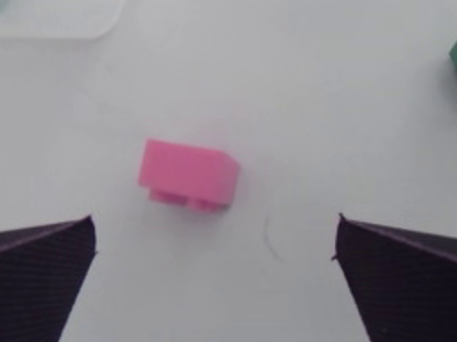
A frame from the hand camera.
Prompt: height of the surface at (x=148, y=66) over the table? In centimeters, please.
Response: 0.0

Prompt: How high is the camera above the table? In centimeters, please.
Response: 17.5

